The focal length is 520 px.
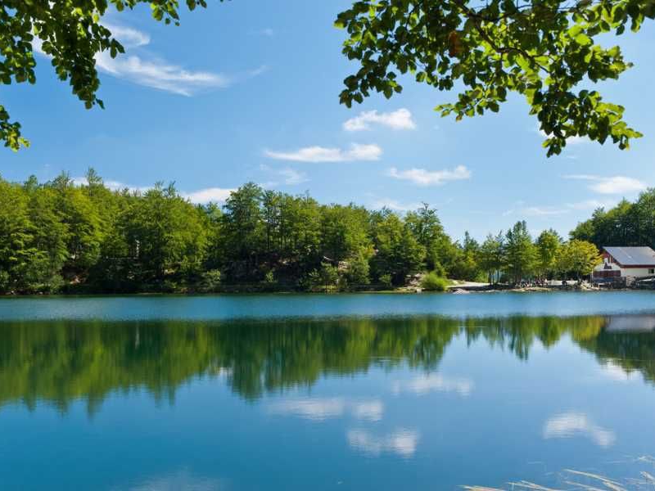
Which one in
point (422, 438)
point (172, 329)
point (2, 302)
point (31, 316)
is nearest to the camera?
point (422, 438)

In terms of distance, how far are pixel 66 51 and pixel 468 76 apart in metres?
3.10

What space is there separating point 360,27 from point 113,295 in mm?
54766

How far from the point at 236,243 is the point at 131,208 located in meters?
12.4

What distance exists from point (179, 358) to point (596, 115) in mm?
14460

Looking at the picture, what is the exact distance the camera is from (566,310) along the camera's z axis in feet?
102

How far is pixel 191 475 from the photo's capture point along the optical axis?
6.79 metres

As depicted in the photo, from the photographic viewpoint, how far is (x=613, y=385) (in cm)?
1137

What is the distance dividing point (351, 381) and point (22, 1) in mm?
10080

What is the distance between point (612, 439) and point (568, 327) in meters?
15.7

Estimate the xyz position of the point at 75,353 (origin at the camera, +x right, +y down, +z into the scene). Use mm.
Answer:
(-7906, 3410, 16475)

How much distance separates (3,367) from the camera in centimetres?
1423

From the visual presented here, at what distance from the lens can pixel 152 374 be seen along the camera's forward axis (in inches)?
529

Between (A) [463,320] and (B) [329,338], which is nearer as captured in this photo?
(B) [329,338]

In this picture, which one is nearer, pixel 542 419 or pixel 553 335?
pixel 542 419

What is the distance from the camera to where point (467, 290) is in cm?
5438

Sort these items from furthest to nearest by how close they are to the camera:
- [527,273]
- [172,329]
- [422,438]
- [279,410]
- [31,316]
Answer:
[527,273] → [31,316] → [172,329] → [279,410] → [422,438]

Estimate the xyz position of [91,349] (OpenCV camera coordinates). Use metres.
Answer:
(-7.76, 3.43, 17.22)

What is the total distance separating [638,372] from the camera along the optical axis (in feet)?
41.7

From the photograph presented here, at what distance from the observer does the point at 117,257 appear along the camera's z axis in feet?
188

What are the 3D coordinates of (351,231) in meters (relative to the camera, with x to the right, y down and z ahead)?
(2.85, -1.58, 60.70)

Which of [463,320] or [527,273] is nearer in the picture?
[463,320]

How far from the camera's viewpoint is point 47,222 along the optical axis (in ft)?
176
